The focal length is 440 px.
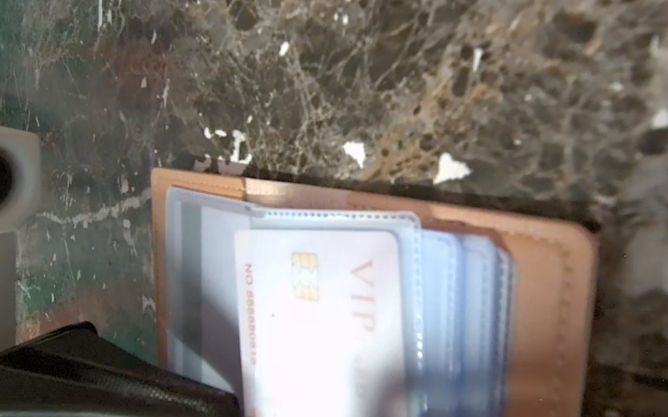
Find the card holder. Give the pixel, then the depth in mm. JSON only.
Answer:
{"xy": [552, 345], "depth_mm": 74}

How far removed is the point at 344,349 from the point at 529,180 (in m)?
0.055

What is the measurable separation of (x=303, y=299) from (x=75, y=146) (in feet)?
0.759

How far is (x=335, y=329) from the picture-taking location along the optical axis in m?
0.105

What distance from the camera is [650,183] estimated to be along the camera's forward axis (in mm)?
67

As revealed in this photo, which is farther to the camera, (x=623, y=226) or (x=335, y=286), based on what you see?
(x=335, y=286)

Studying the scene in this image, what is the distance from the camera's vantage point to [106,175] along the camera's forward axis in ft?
0.795

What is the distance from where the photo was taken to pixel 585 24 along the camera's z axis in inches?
2.87

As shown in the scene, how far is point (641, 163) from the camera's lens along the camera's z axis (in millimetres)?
68

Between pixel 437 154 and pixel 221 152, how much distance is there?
90mm

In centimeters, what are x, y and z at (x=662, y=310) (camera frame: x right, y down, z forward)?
(5.3, 1.5, 6.7)

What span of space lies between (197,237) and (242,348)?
4.1 cm

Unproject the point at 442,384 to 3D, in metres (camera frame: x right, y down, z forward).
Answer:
(0.022, 0.033, 0.087)

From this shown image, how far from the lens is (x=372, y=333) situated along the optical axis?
0.320 ft

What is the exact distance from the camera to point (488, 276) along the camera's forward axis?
8.1 cm

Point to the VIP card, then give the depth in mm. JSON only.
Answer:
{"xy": [315, 319], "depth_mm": 109}

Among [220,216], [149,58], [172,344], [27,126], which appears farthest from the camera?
[27,126]

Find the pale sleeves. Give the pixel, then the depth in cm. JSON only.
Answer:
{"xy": [458, 319], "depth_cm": 8.4}

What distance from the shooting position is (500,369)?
0.079m

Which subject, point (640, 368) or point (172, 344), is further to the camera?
point (172, 344)
